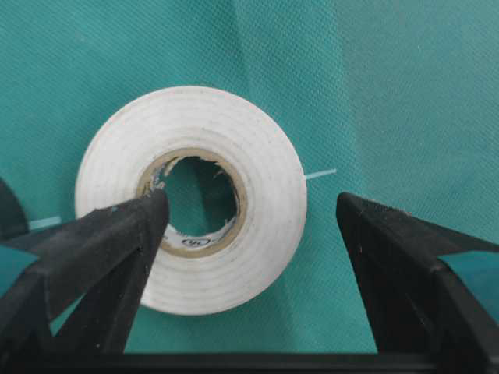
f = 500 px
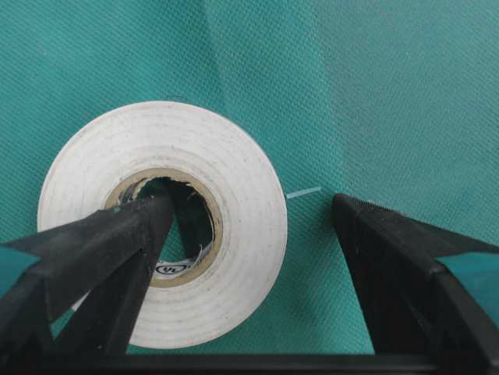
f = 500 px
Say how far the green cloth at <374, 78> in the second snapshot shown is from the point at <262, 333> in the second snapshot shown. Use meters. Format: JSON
{"answer_m": 0.098}
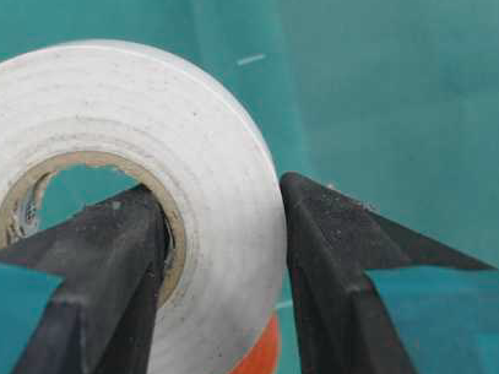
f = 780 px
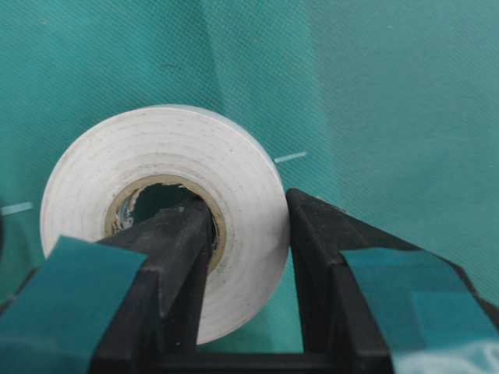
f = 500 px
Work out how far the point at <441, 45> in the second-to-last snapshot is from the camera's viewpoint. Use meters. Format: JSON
{"answer_m": 0.344}
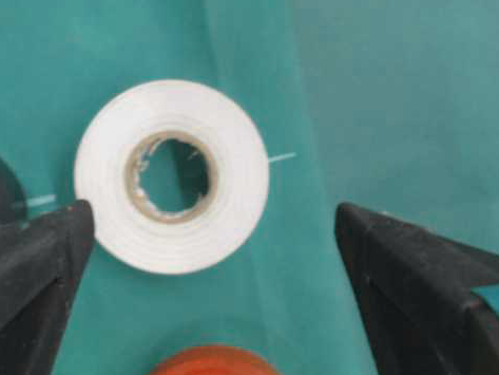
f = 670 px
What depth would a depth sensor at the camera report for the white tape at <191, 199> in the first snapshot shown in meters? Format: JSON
{"answer_m": 0.182}
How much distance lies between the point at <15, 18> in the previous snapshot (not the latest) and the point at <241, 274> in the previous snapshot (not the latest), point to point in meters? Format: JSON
{"answer_m": 0.123}
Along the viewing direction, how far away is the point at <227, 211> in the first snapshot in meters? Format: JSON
{"answer_m": 0.181}
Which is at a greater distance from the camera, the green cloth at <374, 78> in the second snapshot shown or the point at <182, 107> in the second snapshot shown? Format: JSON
{"answer": "green cloth at <374, 78> in the second snapshot shown"}
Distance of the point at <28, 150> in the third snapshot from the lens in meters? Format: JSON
{"answer_m": 0.140}
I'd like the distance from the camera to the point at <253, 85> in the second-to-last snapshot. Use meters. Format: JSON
{"answer_m": 0.183}
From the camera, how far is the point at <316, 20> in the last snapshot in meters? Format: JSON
{"answer_m": 0.290}
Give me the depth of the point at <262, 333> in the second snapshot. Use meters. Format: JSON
{"answer_m": 0.179}
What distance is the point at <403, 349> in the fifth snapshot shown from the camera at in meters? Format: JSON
{"answer_m": 0.128}
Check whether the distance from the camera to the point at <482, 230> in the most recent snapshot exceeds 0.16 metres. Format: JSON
{"answer": true}
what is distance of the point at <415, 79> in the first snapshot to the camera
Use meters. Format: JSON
{"answer_m": 0.185}
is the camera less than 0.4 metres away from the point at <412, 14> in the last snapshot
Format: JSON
{"answer": true}
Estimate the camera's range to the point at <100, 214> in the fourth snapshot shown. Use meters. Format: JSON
{"answer_m": 0.146}
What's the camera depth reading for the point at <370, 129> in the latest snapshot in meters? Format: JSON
{"answer_m": 0.294}
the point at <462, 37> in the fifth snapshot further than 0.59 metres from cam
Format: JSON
{"answer": false}
